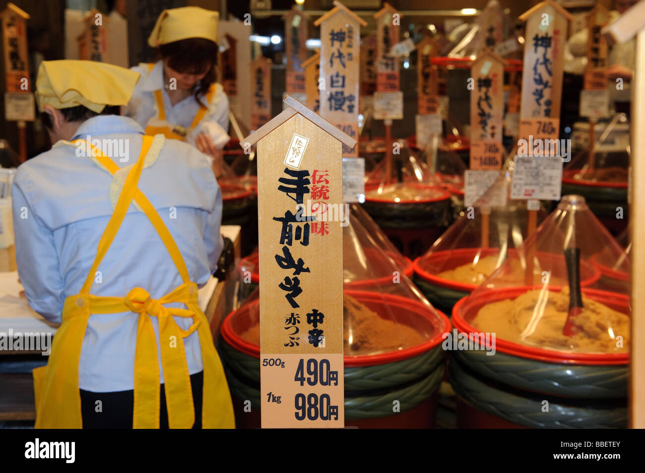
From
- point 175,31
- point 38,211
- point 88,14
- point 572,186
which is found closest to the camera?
point 38,211

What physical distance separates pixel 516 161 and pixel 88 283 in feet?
6.40

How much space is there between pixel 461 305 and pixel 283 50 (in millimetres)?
7547

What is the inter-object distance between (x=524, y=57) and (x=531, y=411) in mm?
1854

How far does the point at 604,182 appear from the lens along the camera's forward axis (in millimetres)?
4977

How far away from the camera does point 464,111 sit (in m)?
9.05

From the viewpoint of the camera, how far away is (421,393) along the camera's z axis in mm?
2051

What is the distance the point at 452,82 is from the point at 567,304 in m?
7.06

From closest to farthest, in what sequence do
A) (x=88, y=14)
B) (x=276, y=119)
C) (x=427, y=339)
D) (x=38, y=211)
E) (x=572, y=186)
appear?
(x=276, y=119) → (x=38, y=211) → (x=427, y=339) → (x=572, y=186) → (x=88, y=14)

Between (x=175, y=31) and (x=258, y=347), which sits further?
(x=175, y=31)

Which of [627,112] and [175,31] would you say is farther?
[627,112]

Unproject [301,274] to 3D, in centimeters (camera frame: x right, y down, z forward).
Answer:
(-5, 9, 137)

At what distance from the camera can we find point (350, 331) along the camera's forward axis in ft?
7.32

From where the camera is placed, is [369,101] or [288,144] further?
[369,101]

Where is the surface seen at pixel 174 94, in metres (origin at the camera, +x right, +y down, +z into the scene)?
(-0.85, -0.81, 3.46)

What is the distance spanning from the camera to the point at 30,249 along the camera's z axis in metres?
1.80

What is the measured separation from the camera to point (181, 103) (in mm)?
3529

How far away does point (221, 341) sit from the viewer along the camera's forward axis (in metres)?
2.41

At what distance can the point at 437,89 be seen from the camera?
6.23m

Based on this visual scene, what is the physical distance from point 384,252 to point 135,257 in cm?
122

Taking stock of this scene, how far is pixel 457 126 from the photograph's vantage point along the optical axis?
25.5 feet

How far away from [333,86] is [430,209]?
1480 mm

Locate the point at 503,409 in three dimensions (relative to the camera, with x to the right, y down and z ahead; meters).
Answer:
(0.60, 0.58, 2.02)
